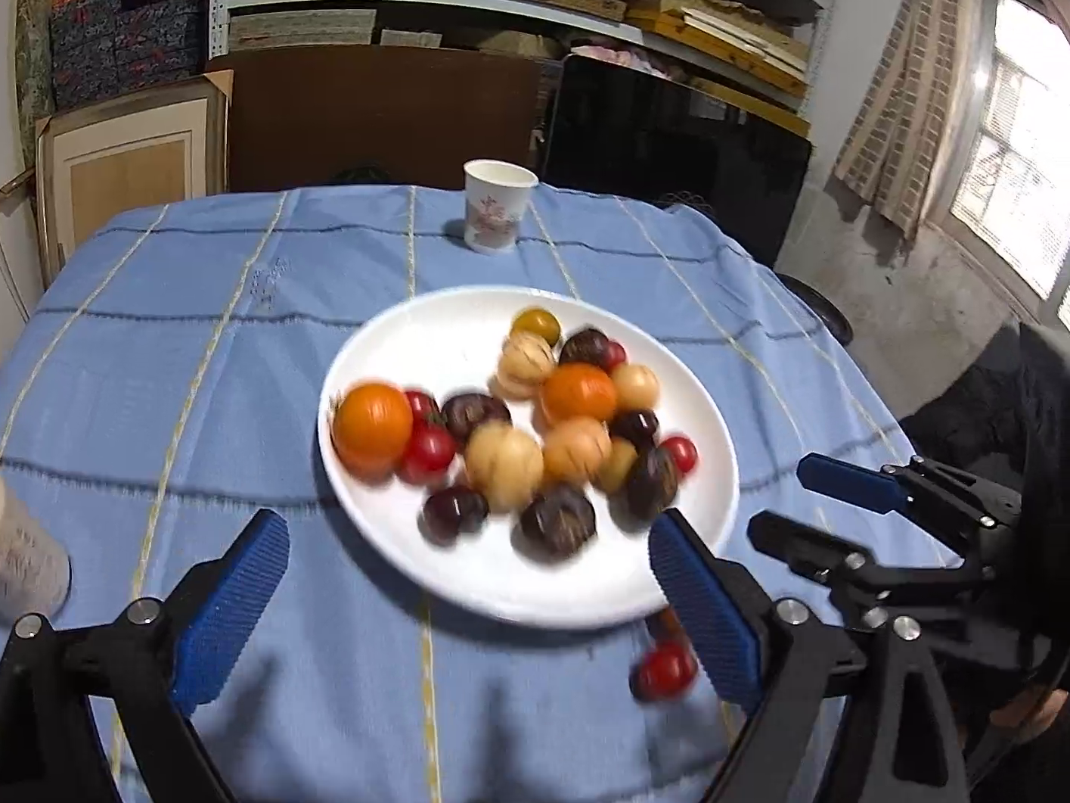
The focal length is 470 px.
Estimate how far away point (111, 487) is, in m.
0.218
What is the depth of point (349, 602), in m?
0.205
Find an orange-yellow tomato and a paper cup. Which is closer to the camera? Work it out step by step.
Orange-yellow tomato: at (370, 427), depth: about 21.9 cm
Paper cup: at (497, 188), depth: about 40.4 cm
Compare the depths: 21.9 < 40.4
Closer: orange-yellow tomato
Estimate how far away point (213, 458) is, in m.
0.248
